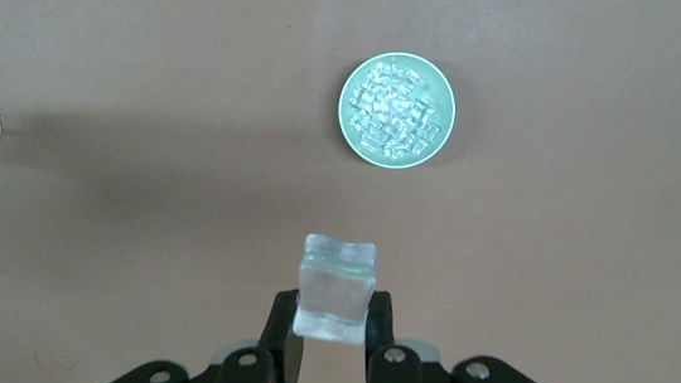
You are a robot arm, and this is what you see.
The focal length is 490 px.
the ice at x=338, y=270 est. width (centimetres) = 2.3
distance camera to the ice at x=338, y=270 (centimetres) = 15.7
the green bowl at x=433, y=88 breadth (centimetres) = 13.6
